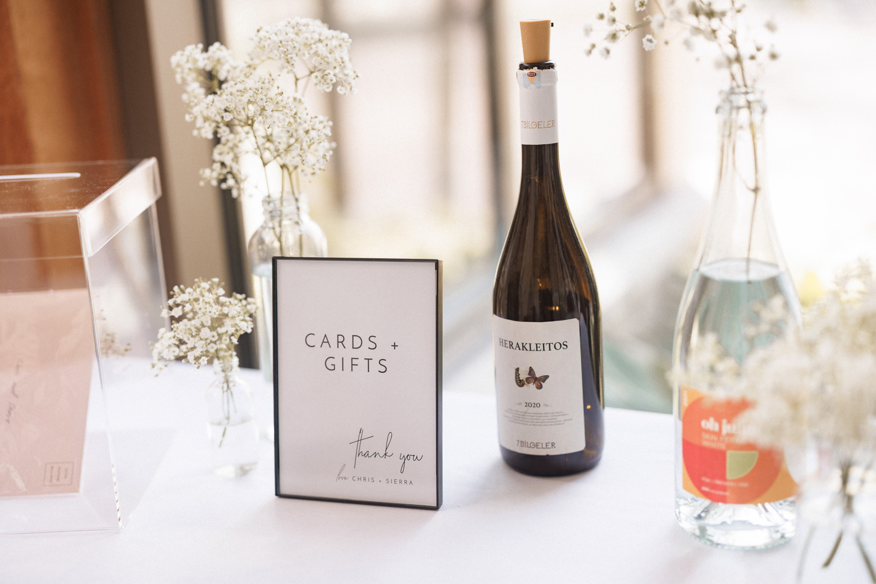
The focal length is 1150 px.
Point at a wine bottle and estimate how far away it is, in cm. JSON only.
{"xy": [545, 300], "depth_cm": 83.9}
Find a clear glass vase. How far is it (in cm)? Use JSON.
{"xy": [725, 312], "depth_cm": 77.7}
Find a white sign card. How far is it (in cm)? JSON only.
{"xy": [357, 380], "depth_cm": 83.1}
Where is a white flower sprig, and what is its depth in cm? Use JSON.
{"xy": [263, 101], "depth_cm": 83.8}
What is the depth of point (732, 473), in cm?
74.1
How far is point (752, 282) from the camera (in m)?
0.769
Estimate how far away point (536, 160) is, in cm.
83.5
